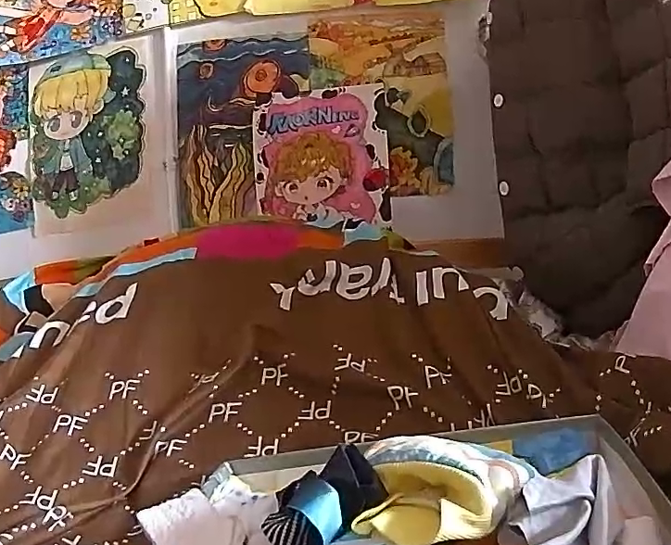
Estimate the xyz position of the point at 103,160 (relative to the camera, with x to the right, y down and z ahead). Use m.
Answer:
(-0.462, -0.239, 1.320)

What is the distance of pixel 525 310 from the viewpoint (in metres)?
0.935

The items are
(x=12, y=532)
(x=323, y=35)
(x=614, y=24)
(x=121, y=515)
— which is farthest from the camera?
(x=323, y=35)

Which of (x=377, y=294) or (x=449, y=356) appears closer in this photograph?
(x=449, y=356)

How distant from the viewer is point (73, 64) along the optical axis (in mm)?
1310

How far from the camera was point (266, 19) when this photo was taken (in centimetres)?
129.6

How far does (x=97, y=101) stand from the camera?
1.314 metres

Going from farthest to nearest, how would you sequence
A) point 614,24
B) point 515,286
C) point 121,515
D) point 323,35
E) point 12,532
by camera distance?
point 323,35 → point 515,286 → point 614,24 → point 121,515 → point 12,532

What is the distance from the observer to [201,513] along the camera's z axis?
457 mm

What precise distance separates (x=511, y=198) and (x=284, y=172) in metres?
0.469

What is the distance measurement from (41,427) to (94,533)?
185 mm

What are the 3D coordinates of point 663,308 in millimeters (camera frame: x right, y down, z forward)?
(302, 23, 588)

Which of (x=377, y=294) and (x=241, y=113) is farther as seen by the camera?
(x=241, y=113)

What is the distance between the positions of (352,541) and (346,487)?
0.035m

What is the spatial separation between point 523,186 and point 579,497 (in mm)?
686

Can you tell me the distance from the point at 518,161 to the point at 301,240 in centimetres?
34.3

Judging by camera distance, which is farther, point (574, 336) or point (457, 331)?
point (574, 336)

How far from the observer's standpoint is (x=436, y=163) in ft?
4.285

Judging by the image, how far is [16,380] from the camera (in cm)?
77.6

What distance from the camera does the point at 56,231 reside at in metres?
1.331

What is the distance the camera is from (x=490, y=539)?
0.387 meters

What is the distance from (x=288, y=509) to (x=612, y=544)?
20.7cm

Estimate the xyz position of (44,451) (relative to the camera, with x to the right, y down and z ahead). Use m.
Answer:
(-0.304, 0.170, 0.647)
